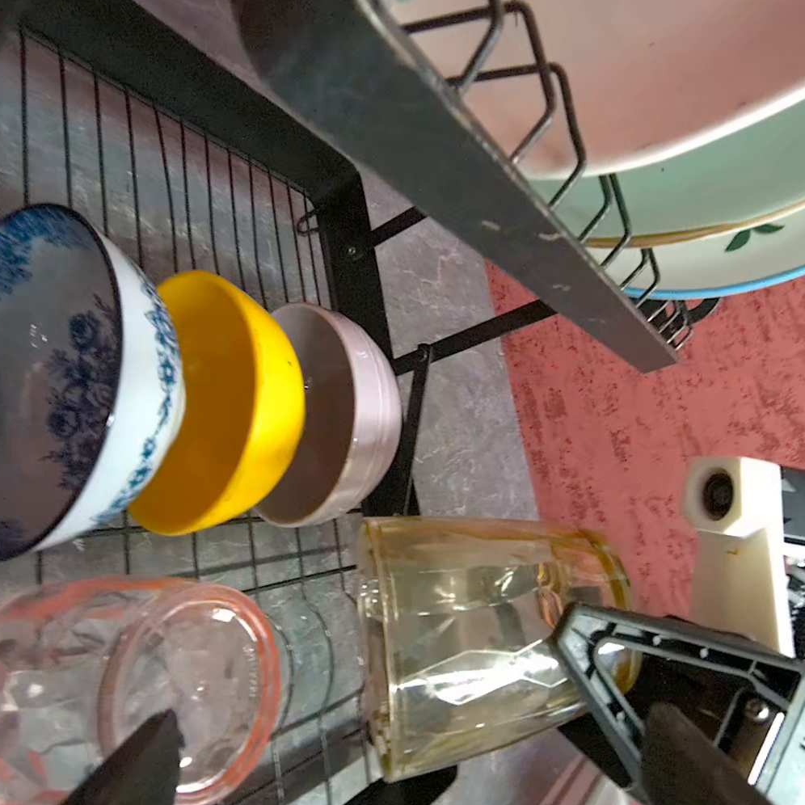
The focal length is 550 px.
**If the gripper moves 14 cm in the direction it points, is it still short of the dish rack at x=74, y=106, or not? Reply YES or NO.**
YES.

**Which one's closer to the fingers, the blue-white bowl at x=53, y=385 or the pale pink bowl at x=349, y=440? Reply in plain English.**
The pale pink bowl sits closer.

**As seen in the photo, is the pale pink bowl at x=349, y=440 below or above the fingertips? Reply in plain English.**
In the photo, the pale pink bowl at x=349, y=440 is above the fingertips.

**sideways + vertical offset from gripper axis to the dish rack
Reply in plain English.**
18.7 cm to the left and 10.2 cm up in the end effector's frame.

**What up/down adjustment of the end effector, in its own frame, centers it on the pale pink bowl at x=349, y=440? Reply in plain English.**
The TCP, moving up or down in the gripper frame to center on the pale pink bowl at x=349, y=440, needs to go 3.4 cm down.

